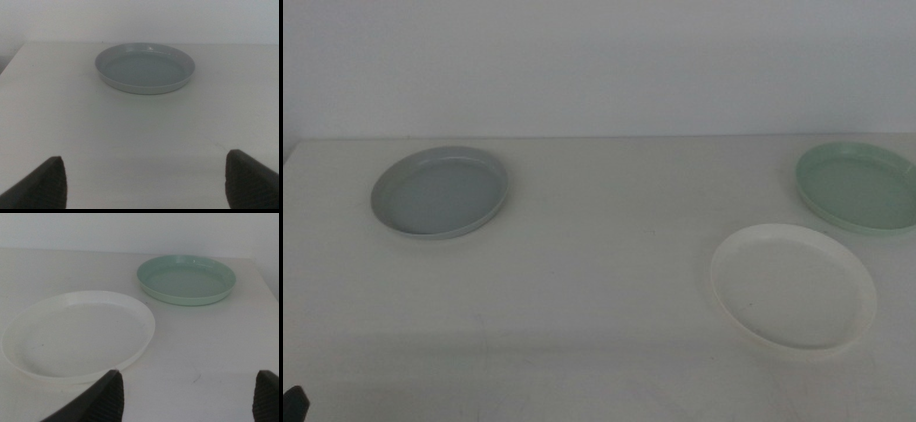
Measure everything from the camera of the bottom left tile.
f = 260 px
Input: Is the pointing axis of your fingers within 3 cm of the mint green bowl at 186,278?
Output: no
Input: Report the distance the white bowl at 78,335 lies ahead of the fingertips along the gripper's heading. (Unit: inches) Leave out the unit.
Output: 9.2
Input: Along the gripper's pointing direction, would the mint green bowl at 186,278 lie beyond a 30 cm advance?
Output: yes
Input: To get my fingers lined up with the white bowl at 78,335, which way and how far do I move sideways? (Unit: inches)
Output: left: 5.7
